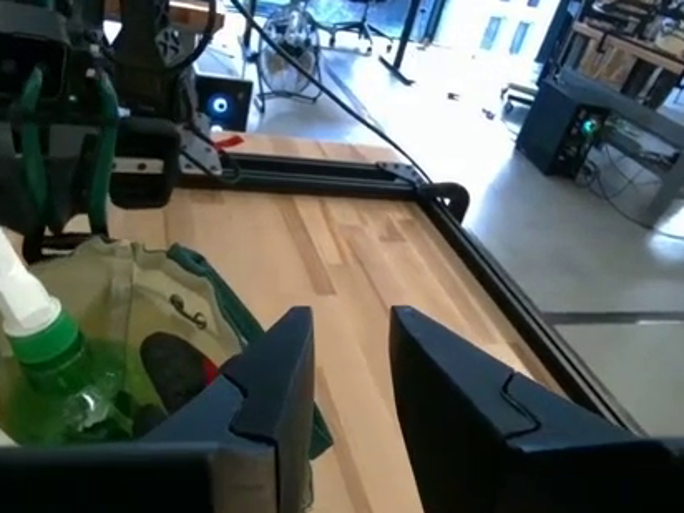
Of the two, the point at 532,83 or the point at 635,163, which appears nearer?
the point at 635,163

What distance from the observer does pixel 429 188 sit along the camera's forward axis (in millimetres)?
754

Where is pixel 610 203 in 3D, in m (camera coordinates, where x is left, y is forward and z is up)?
(-1.565, 3.243, 0.312)

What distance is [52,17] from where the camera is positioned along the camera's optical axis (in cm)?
30.5

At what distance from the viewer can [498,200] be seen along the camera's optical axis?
9.631ft

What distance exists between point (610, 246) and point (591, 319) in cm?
74.3

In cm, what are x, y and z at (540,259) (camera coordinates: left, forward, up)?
(-89.8, 251.5, -1.4)

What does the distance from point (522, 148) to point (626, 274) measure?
121.2 cm

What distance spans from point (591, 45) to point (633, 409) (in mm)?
2372

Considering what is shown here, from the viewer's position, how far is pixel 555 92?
10.436 feet

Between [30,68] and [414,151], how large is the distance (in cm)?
299.5

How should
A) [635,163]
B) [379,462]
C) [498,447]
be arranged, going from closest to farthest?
[498,447]
[379,462]
[635,163]

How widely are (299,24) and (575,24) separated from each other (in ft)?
5.530

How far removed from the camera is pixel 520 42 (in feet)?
15.239

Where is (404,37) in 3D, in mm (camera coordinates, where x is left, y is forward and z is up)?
(-487, 4271, 1735)

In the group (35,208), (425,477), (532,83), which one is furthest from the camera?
(532,83)

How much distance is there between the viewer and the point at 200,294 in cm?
28.9

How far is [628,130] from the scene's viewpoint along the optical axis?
320.4 cm

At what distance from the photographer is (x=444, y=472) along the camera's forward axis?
0.081 m

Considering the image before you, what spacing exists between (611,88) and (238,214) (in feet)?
10.352

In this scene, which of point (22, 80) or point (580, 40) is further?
point (580, 40)

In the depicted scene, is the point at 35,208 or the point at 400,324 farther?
the point at 35,208

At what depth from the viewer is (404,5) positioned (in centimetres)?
425.6
